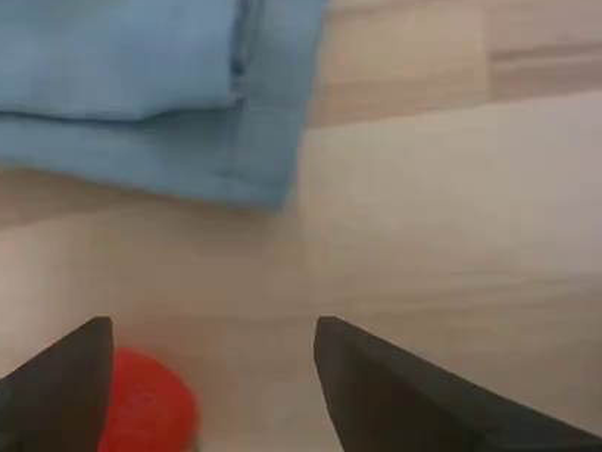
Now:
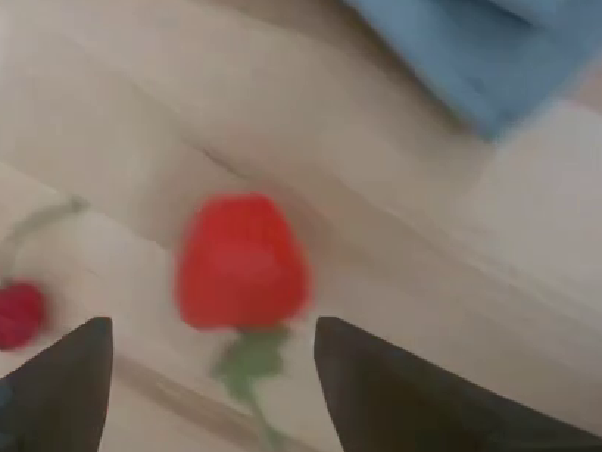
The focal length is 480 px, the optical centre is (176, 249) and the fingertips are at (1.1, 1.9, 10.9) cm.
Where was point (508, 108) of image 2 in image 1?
[273, 177]
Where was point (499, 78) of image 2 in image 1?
[244, 159]
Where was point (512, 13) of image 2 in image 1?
[207, 109]
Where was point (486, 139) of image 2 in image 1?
[277, 209]
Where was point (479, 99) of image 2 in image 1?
[241, 185]
